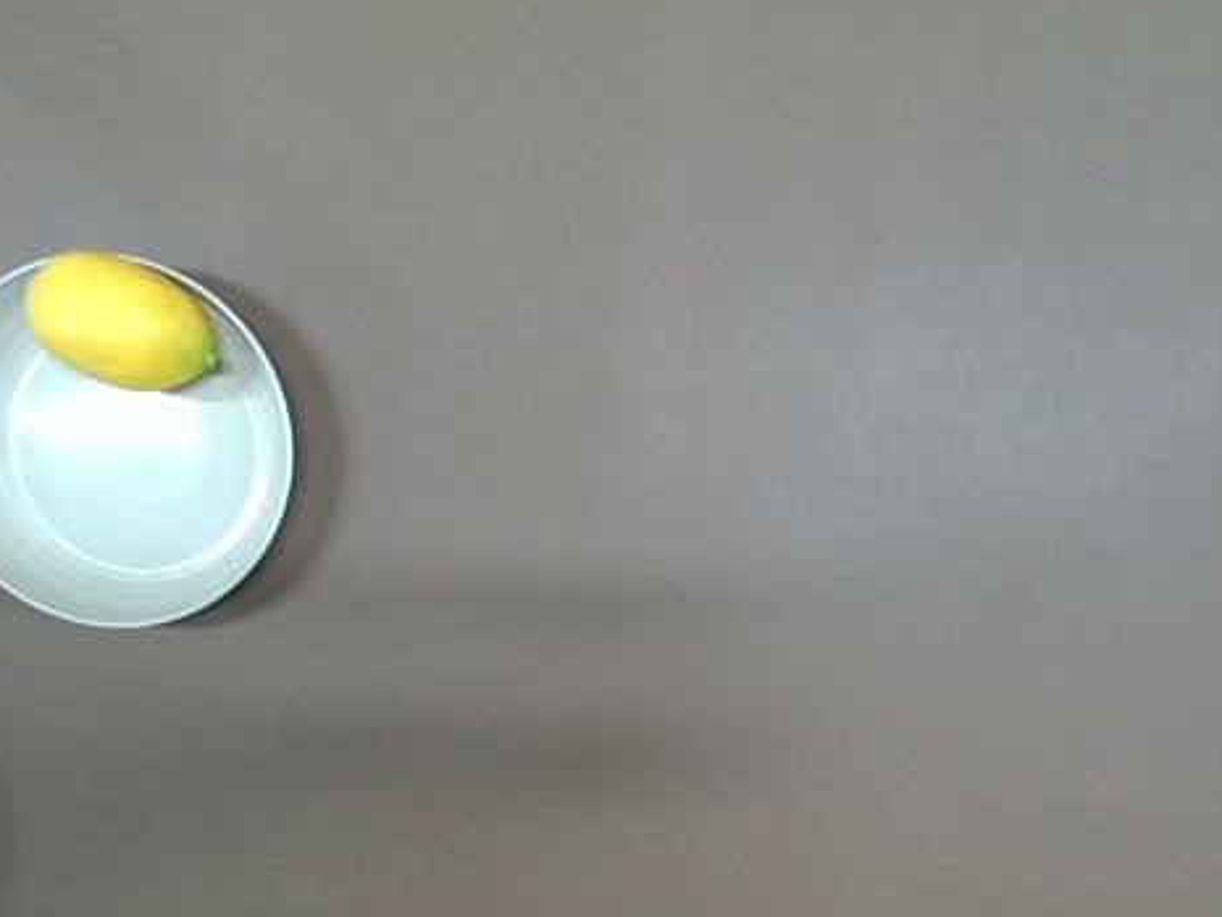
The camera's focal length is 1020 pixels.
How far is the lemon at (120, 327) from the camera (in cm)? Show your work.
True size ≈ 6.0 cm
Opposite edges: (96, 376), (150, 268)
Size in the image = sqrt((150 - 96)^2 + (376 - 268)^2) = 121 px
Depth = focal length * true size / size in the image = 1020 * 6.0 / 121 = 50.6 cm
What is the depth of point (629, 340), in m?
0.551
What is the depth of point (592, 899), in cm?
59.4
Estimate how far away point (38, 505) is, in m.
0.558
